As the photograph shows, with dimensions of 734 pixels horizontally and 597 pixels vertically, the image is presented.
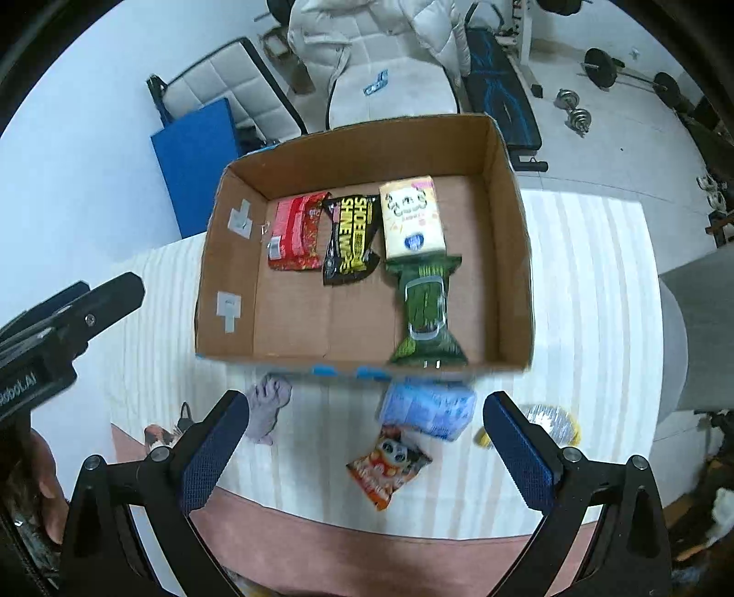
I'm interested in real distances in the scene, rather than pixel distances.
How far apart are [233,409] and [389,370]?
145mm

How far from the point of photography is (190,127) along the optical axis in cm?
61.1

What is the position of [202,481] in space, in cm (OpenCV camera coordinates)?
(-4.8, 5.0, 6.3)

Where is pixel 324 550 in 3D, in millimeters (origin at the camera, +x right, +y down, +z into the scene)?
(-61, 368, 319)

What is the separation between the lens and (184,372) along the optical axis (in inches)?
16.83

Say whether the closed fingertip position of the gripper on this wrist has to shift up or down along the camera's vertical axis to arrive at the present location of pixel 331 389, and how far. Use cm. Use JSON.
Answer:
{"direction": "down", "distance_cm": 6.0}

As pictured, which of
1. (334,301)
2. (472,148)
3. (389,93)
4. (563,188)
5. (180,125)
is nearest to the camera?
(472,148)

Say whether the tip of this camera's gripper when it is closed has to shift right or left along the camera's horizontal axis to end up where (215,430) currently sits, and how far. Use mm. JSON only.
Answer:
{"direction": "left", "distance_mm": 49}

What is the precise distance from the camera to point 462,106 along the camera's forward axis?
1.003 metres

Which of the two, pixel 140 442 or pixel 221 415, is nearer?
pixel 221 415

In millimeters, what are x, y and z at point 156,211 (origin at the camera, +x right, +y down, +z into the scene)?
(-666, -327, 686)

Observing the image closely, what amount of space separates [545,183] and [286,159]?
1.137 metres

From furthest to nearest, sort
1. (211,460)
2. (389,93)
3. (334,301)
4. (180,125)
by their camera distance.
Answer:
(389,93), (180,125), (334,301), (211,460)

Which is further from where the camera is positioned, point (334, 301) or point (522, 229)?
point (334, 301)

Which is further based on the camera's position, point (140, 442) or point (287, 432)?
point (140, 442)

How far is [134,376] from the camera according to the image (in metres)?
0.480

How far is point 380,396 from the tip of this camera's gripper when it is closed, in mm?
211

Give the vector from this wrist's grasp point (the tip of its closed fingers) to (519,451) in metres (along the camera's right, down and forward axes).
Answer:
(0.050, 0.009, -0.055)

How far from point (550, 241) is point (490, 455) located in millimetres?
274

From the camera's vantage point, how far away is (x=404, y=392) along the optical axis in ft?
0.952

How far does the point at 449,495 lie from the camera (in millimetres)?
289

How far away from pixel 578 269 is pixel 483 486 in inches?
11.62

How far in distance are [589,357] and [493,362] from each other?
0.137 metres

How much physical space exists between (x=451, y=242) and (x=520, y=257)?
0.122m

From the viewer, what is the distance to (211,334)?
11.90 inches

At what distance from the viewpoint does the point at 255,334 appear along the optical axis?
0.377m

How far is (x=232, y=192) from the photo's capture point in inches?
12.85
